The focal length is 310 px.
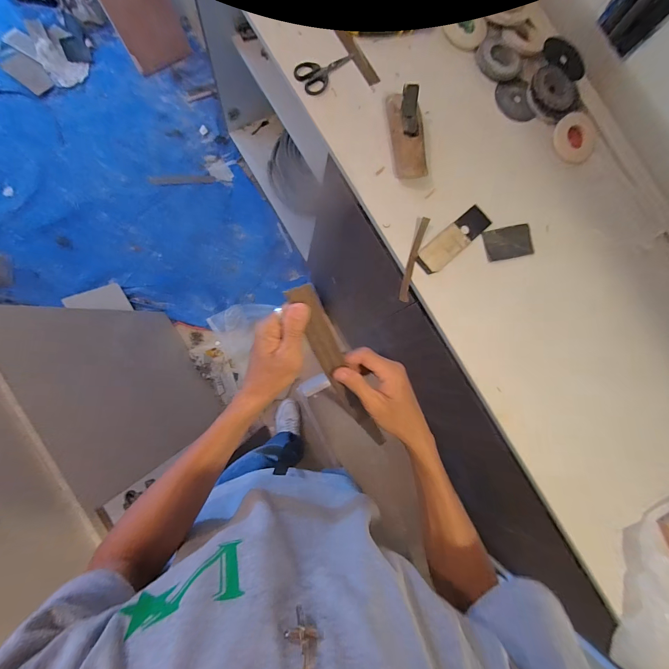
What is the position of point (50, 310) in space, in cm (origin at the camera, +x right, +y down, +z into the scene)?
(-75.0, -6.4, 83.1)

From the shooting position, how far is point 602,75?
68.4cm

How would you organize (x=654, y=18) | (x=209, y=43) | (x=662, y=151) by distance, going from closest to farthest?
(x=654, y=18) → (x=662, y=151) → (x=209, y=43)

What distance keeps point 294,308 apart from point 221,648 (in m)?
0.243

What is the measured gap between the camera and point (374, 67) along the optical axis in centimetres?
64.2

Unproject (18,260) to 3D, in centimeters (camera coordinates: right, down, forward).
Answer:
(-134.3, -31.6, 133.6)

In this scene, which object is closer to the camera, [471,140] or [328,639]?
[328,639]

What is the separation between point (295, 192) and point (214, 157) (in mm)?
479

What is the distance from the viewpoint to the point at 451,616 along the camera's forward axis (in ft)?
0.753

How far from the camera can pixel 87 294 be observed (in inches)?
49.14

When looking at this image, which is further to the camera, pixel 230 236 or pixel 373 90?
pixel 230 236

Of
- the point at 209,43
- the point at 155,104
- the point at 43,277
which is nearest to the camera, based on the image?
the point at 209,43

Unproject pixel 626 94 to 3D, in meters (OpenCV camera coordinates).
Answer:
(0.633, -0.520, 0.681)

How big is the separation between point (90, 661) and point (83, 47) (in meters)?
2.368

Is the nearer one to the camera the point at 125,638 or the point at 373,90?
the point at 125,638

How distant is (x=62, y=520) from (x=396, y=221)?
88.0 cm

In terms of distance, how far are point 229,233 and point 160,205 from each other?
1.104 ft

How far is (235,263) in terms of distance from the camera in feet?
4.723

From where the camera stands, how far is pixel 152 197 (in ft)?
4.739

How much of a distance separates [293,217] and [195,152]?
0.594 meters

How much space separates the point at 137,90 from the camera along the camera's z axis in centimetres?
151.2

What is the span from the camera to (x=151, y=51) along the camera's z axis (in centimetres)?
153.1

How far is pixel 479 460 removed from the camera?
78.5cm
